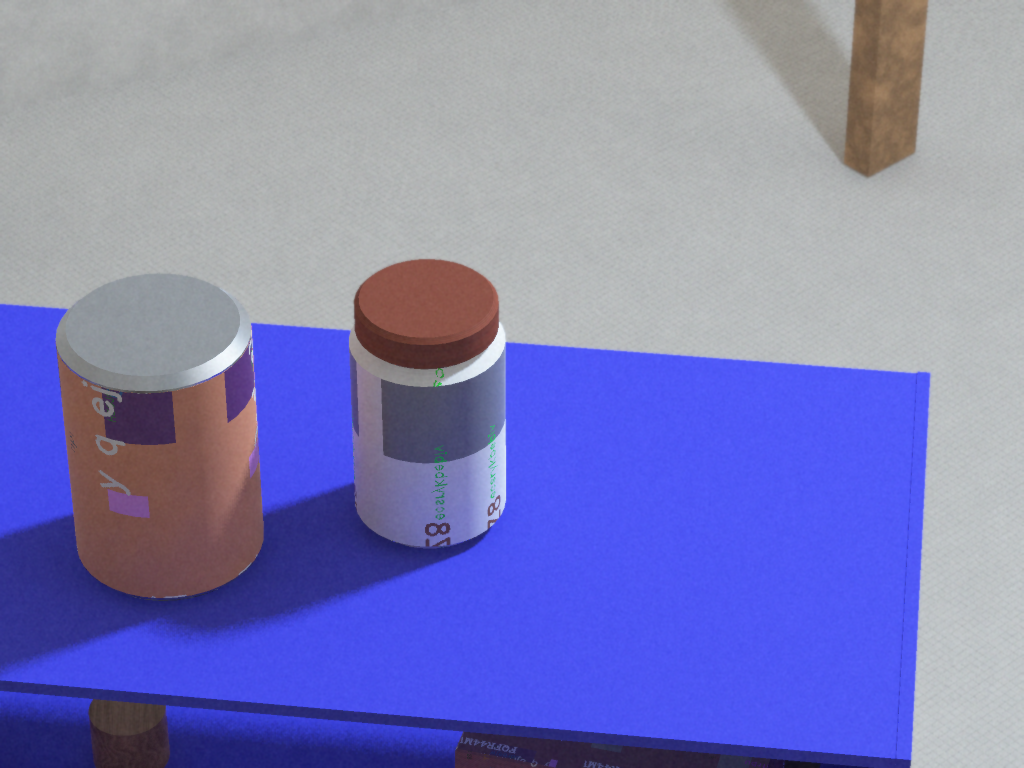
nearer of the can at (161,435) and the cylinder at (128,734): the can
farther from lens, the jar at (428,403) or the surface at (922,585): the surface at (922,585)
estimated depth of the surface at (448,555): 1.33 meters
